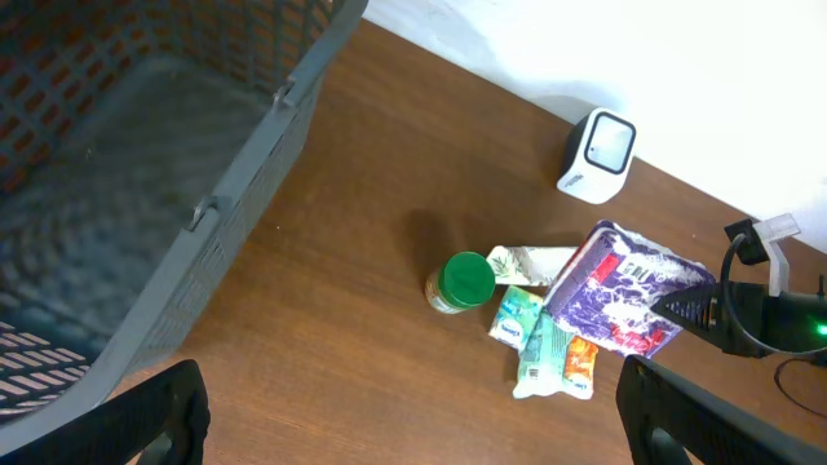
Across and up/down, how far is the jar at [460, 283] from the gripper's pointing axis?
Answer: right by 5.3 centimetres and down by 20.2 centimetres
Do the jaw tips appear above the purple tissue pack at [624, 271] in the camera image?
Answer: no
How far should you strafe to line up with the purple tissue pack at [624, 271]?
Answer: right by 22.3 centimetres
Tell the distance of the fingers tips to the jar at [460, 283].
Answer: about 41.1 centimetres
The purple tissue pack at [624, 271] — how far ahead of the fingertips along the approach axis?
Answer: about 31.4 centimetres
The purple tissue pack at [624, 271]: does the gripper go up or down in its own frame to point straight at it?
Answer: down
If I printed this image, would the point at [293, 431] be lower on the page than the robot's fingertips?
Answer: yes
